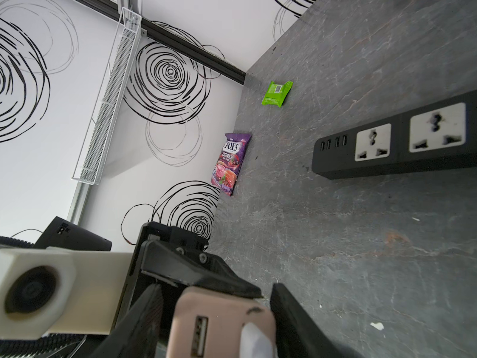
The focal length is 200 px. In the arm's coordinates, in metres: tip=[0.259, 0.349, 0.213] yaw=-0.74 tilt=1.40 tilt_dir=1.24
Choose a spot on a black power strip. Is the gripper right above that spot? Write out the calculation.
Black power strip: at (453, 133)
Going straight down, the gripper lands at: (235, 294)
Offset right in the image ≈ 0.075 m
Offset up in the image ≈ 0.108 m
Image right, in the arm's axes = (cos(yaw), sin(yaw)) = (cos(-0.74), sin(-0.74)) = (0.738, -0.674)
Image up, in the arm's axes = (-sin(yaw), cos(yaw)) = (0.674, 0.738)
Move = offset right × image right + offset up × image up = 0.075 × (0.738, -0.674) + 0.108 × (0.674, 0.738) = (0.128, 0.029) m
Goal = tip + move = (0.259, 0.349) + (0.128, 0.029) = (0.387, 0.378) m
Distance to move = √(0.128² + 0.029²) = 0.131 m
Lined up (within 0.02 m)? 0.131 ≥ 0.02, so no
